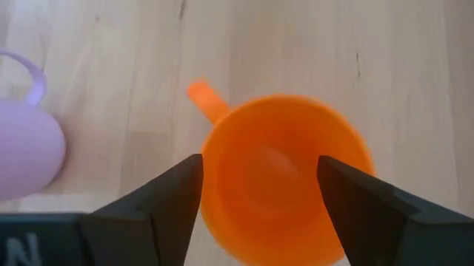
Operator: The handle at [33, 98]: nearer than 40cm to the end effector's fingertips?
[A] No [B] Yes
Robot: [B]
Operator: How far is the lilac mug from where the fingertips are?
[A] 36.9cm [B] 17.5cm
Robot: [B]
